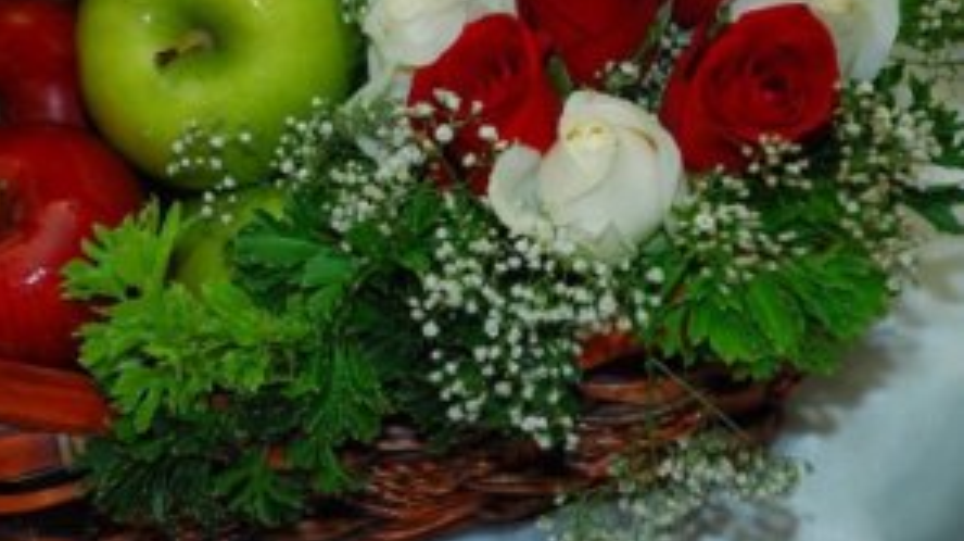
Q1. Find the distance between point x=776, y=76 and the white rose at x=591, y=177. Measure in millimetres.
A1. Straight line: 58 millimetres.

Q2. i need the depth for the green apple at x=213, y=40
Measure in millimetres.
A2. Approximately 874 millimetres.

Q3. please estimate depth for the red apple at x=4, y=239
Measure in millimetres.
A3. Close to 850 millimetres.

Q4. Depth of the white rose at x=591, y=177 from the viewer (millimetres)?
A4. The depth is 768 millimetres.

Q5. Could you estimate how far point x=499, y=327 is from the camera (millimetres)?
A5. About 784 millimetres.

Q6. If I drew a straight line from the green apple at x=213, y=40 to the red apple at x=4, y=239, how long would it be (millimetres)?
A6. I get 86 millimetres.

